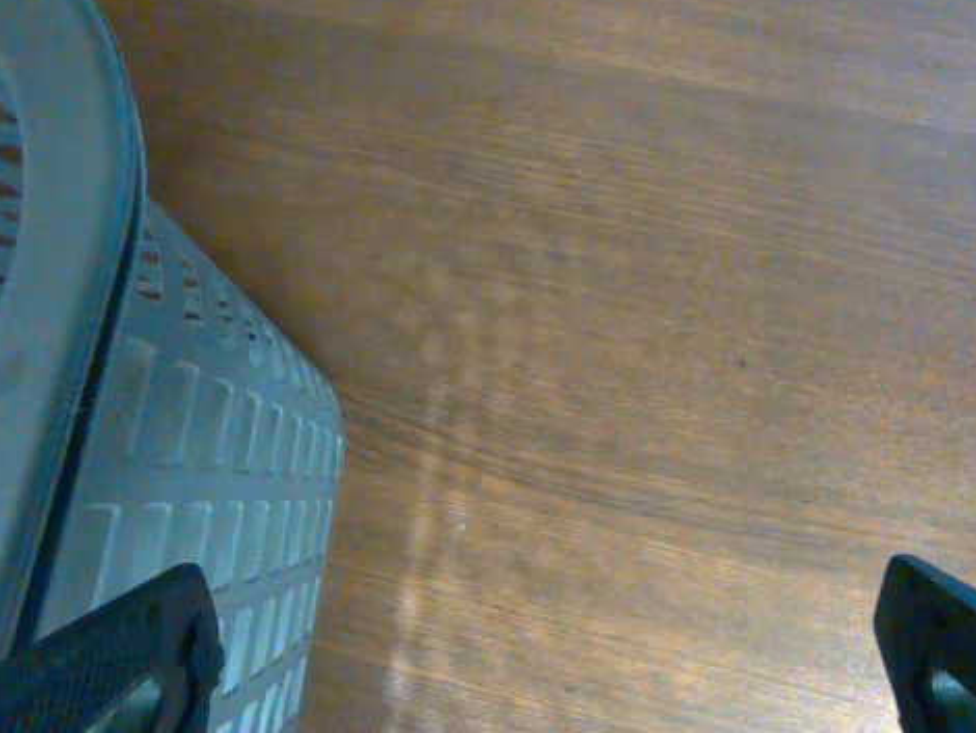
Could you tell me how far to the left or right the grey perforated plastic basket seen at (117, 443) is from the fingers? Answer: 9.6 centimetres left
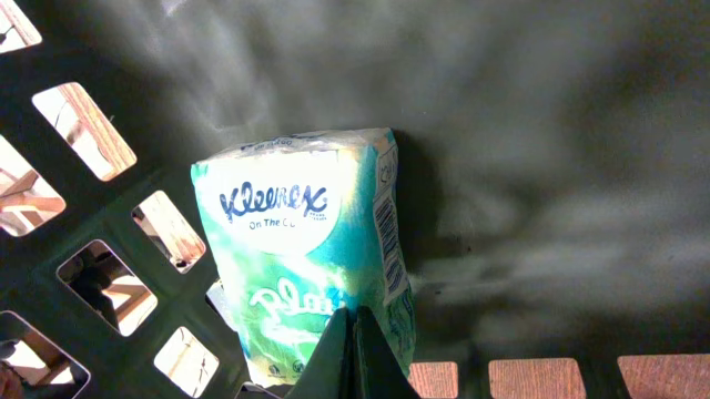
Could you tell me how far to the left or right the Kleenex pack is from the fingers? Answer: 1.4 centimetres left
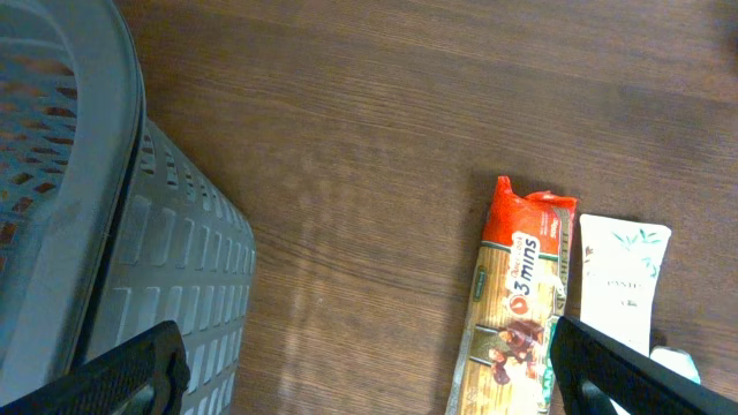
Could you tell me how far to the left or right the grey basket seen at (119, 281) is from the fingers? Answer: 9.7 centimetres left
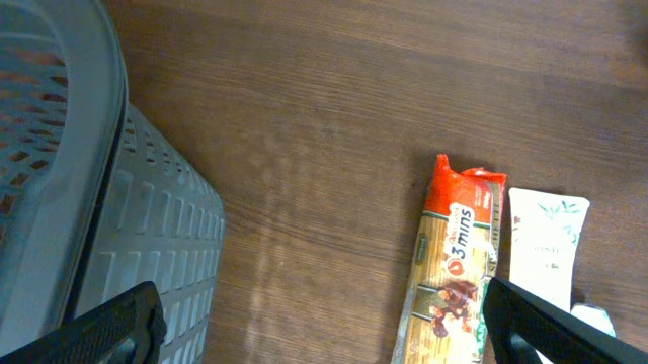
Could you tell me how far to the left or right the grey perforated basket seen at (93, 161) is from the fingers? Answer: 6.3 centimetres left
